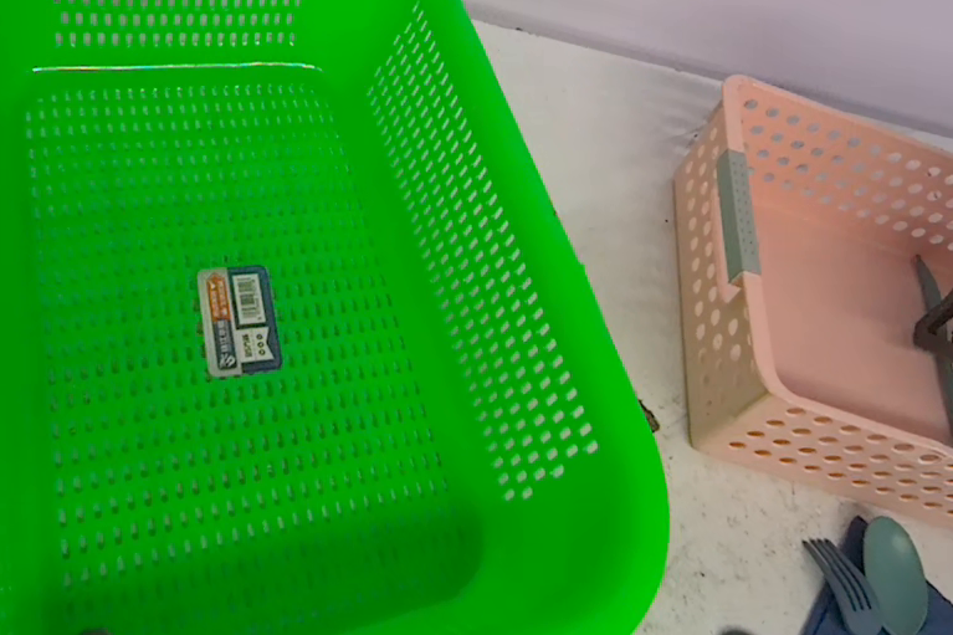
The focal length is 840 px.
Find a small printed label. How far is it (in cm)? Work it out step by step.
Pixel: (239, 321)
Edges: (235, 269), (245, 374)
Apparent span = √((245 − 235)² + (374 − 269)²) = 105 px
True span ≈ 5.0 cm
Depth = focal length × true span ÷ apparent span = 840 × 5.0 ÷ 105 = 40.0 cm
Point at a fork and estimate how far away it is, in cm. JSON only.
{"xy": [860, 618], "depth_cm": 41.6}
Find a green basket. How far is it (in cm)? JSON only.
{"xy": [464, 245], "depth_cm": 41.4}
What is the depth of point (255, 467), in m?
0.375
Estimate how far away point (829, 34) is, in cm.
65.7
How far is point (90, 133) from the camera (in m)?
0.444
